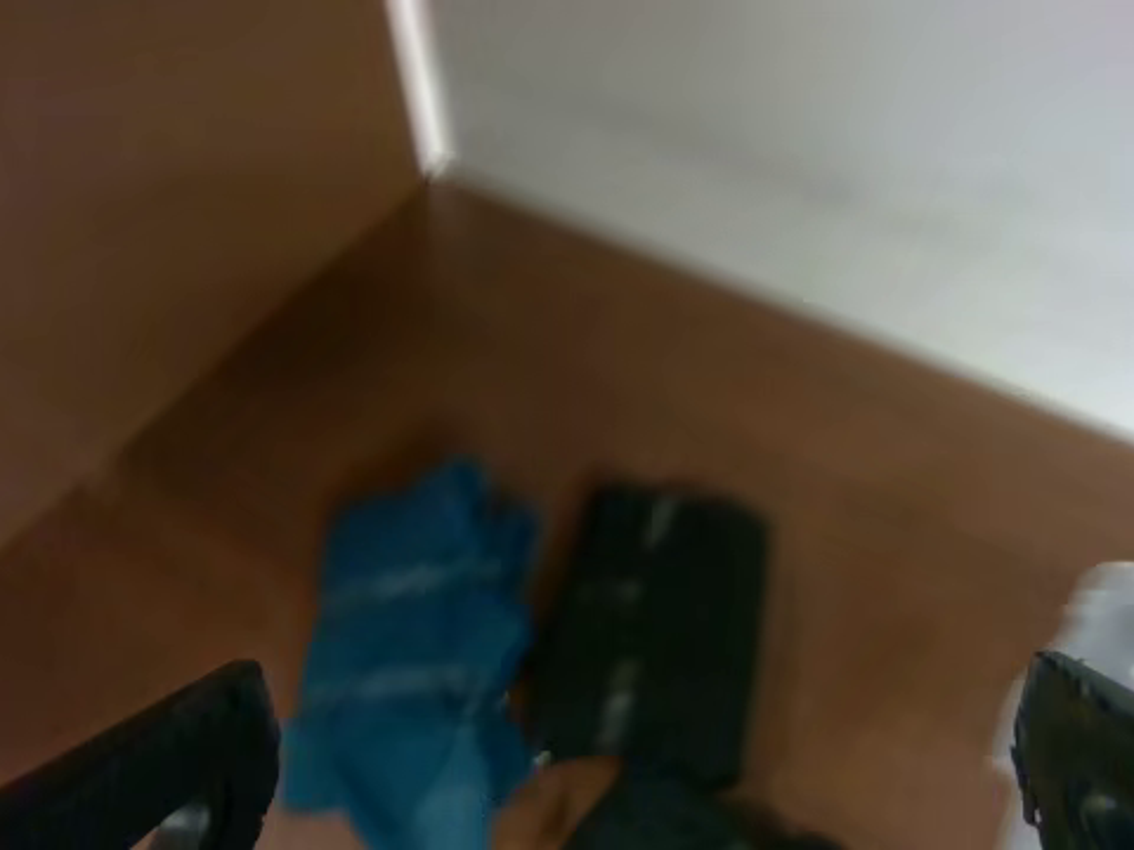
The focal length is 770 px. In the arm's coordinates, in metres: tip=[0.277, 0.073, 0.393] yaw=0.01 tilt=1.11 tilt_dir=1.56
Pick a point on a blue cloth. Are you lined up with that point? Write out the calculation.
Blue cloth: at (407, 650)
Spot straight below the gripper: below the picture
Offset right in the picture ≈ -0.123 m
Offset up in the picture ≈ 0.135 m
Picture right, in the arm's axes = (cos(yaw), sin(yaw)) = (cos(0.01), sin(0.01)) = (1.000, 0.010)
Picture up, in the arm's axes = (-sin(yaw), cos(yaw)) = (-0.010, 1.000)
Move = offset right × picture right + offset up × picture up = -0.123 × (1.000, 0.010) + 0.135 × (-0.010, 1.000) = (-0.124, 0.134) m
Goal = tip + move = (0.277, 0.073) + (-0.124, 0.134) = (0.153, 0.207) m
Length of the move = √((-0.124)² + 0.134²) = 0.183 m
Lined up (within 0.02 m)? 0.183 ≥ 0.02, so no
